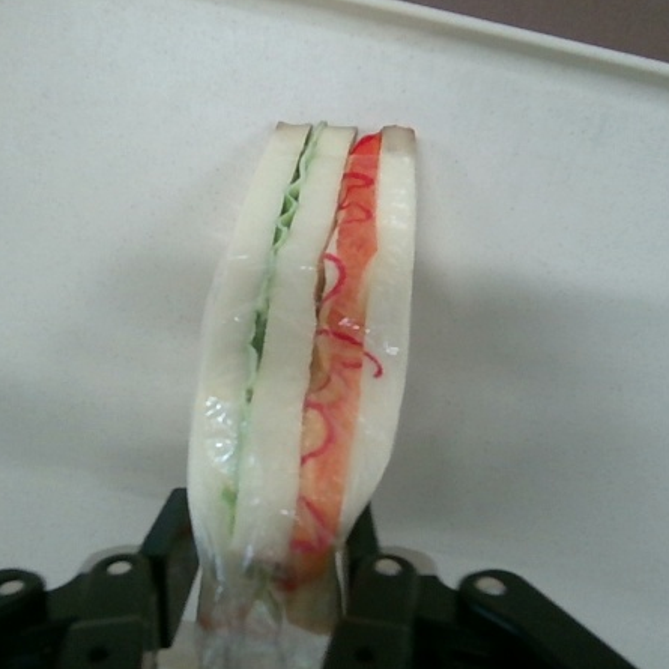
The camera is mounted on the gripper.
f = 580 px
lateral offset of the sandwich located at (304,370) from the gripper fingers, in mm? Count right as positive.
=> +9
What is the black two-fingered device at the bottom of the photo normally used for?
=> It is used for gripping and holding objects.
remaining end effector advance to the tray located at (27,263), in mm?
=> 58
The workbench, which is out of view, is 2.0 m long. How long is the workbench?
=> The workbench is 2.0 m long.
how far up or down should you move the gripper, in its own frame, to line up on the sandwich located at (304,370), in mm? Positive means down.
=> -47
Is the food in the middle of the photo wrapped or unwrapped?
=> Wrapped in clear plastic
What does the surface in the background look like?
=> A plain white surface with a raised edge
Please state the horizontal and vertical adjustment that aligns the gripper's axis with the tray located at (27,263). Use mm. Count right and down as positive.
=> -91, -68
